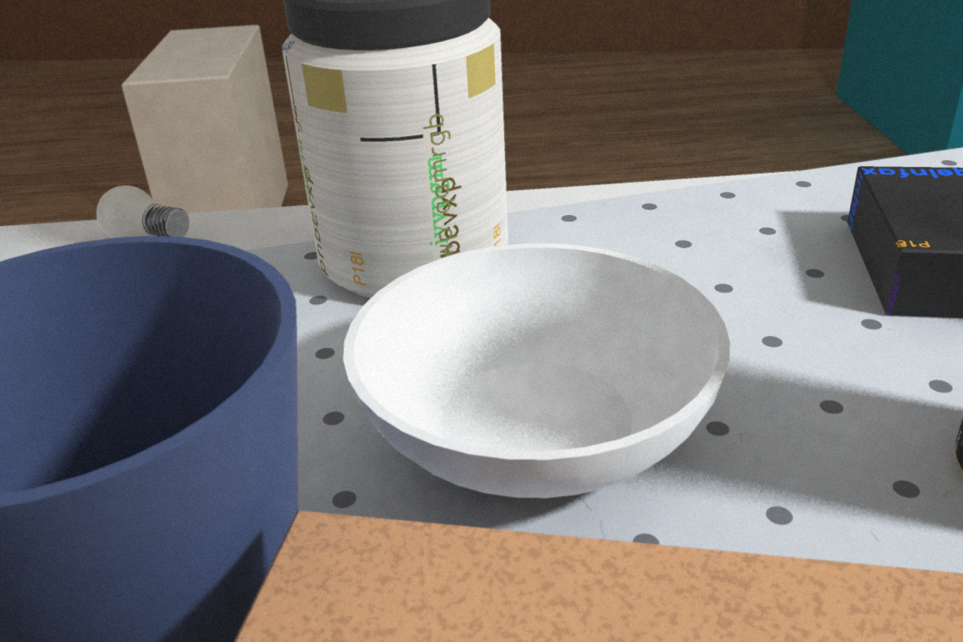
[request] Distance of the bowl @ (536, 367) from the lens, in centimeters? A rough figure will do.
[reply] Roughly 30cm.
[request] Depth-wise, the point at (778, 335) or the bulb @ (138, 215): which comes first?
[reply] The point at (778, 335).
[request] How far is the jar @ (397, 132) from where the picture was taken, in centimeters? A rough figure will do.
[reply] Roughly 30cm.
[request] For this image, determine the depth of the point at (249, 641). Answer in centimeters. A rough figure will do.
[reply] Roughly 14cm.
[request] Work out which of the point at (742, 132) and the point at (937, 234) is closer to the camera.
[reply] The point at (937, 234).
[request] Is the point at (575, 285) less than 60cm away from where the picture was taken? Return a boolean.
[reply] True
